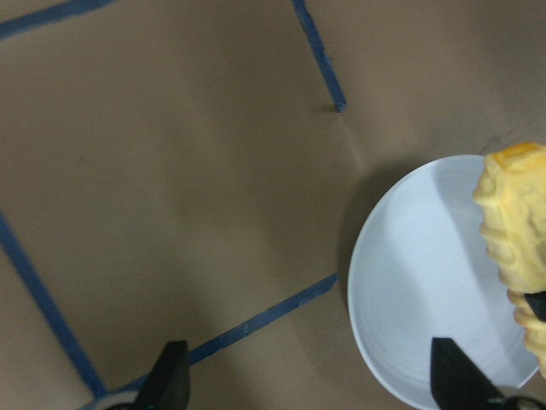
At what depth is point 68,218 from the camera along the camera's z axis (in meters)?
0.25

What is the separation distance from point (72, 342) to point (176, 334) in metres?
0.07

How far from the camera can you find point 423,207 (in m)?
0.32

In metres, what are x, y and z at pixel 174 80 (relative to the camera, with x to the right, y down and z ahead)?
(-0.068, -0.085, 0.266)

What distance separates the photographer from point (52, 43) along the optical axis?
24.7 cm

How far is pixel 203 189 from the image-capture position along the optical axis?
0.27m

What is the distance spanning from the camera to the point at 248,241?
28.4 cm

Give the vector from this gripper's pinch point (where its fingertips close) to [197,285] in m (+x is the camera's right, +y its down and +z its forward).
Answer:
(-0.067, -0.002, 0.116)

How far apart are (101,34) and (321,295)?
0.771 ft

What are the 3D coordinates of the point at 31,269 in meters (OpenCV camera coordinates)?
(-0.154, 0.040, 0.250)

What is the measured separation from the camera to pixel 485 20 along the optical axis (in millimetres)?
325

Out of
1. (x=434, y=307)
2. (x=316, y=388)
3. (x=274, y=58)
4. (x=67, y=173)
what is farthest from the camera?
(x=434, y=307)

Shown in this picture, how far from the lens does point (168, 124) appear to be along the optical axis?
0.27 m

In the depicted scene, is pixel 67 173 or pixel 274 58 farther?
pixel 274 58

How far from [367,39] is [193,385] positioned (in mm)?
284

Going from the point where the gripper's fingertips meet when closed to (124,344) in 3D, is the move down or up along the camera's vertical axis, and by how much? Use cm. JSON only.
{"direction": "down", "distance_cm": 3.6}

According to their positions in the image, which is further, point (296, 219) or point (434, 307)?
point (434, 307)

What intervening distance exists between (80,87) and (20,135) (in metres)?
0.05

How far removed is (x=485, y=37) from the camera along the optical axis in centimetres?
32.6

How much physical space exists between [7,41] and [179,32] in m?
0.10

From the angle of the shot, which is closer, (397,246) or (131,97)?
(131,97)

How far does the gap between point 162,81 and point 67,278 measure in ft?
0.47

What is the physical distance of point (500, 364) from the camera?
0.34 metres

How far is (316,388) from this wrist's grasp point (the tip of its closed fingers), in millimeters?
166

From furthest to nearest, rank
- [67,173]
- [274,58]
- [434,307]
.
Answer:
1. [434,307]
2. [274,58]
3. [67,173]

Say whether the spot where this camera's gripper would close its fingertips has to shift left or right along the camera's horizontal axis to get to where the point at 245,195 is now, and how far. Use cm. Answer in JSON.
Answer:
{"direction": "left", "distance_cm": 3.4}

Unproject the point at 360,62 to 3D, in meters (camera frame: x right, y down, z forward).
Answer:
(0.064, -0.109, 0.299)
